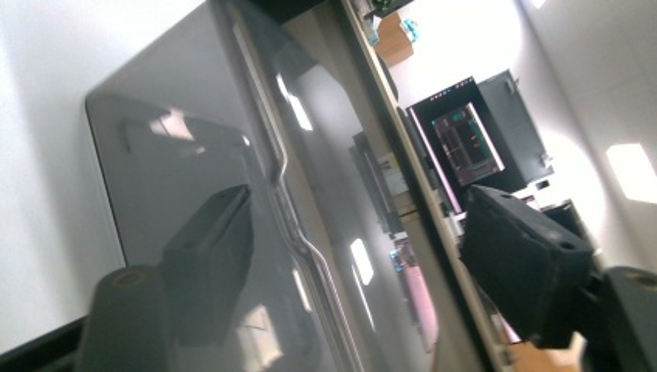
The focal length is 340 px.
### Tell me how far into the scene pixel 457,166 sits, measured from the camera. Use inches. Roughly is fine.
66 in

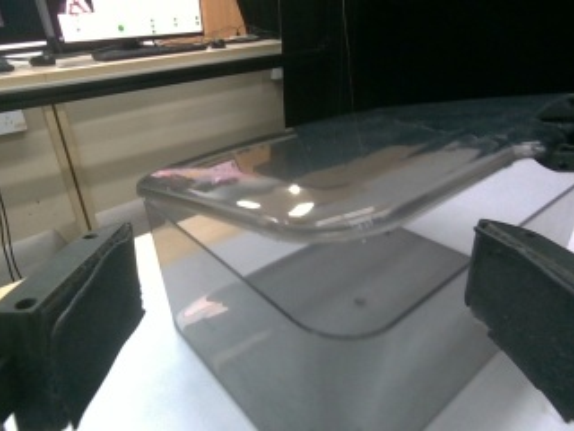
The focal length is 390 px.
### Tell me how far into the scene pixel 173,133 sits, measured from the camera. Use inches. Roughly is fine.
58 in

